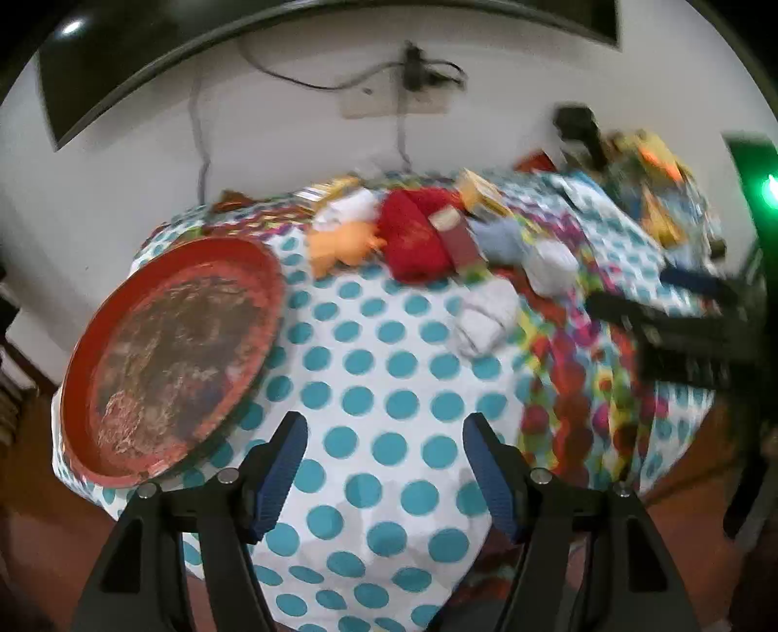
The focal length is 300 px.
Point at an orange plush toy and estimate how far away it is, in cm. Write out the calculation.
Location: (349, 244)
Endpoints: (308, 256), (374, 234)
Apparent size = √((374 - 308)² + (256 - 234)²) = 70 px
Actual size ≈ 7.0 cm
Distance = focal length × actual size / apparent size = 300 × 7.0 / 70 = 30.0 cm
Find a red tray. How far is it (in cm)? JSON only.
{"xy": [176, 345], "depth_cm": 26.6}
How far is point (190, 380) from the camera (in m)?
0.237
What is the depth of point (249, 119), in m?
0.351
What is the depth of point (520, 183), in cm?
43.0
